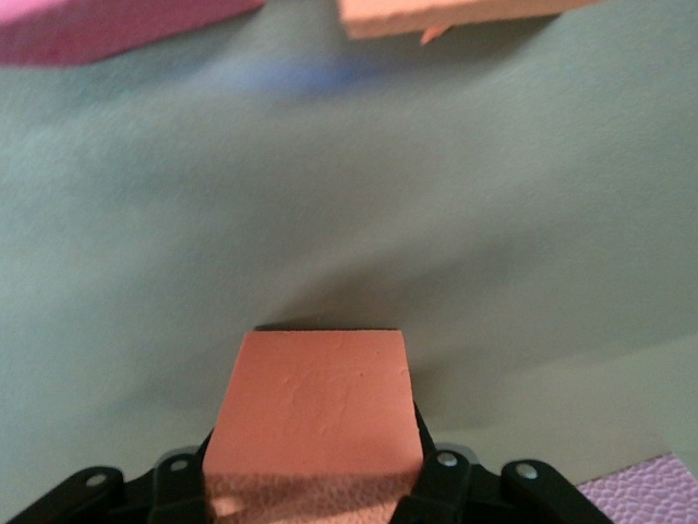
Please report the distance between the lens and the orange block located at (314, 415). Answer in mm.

Approx. 119 mm.

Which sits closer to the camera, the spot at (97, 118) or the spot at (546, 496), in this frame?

The spot at (546, 496).

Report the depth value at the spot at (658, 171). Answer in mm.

Approx. 133 mm.

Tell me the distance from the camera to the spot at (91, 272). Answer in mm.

Approx. 152 mm.

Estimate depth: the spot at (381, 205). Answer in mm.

Approx. 140 mm.

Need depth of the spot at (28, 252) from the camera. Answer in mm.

Approx. 149 mm.

